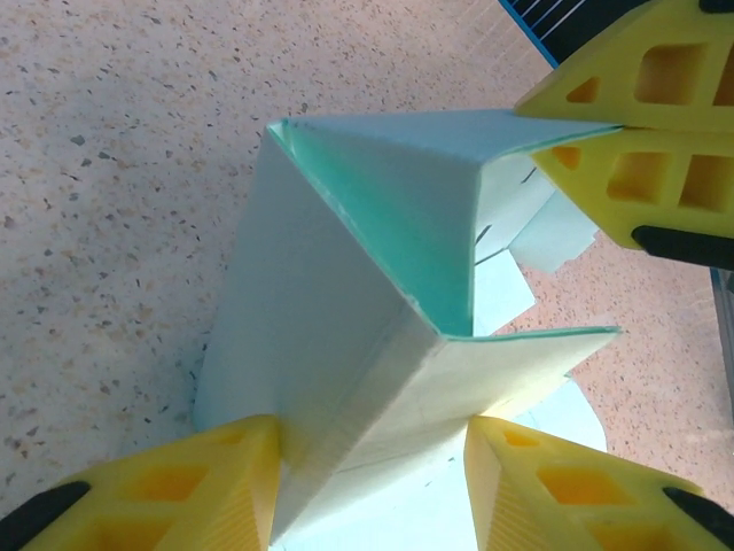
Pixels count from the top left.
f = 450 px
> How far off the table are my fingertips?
Around 0.066 meters
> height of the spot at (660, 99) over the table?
Around 0.131 meters
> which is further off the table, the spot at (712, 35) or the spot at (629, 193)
The spot at (712, 35)
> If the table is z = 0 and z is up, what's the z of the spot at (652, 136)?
Around 0.127 meters
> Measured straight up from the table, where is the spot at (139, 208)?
Around 0.000 meters
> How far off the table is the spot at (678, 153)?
Around 0.129 meters
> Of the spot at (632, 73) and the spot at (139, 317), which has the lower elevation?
The spot at (139, 317)
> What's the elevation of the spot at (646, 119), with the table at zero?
Around 0.128 meters
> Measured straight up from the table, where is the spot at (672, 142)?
Around 0.129 meters
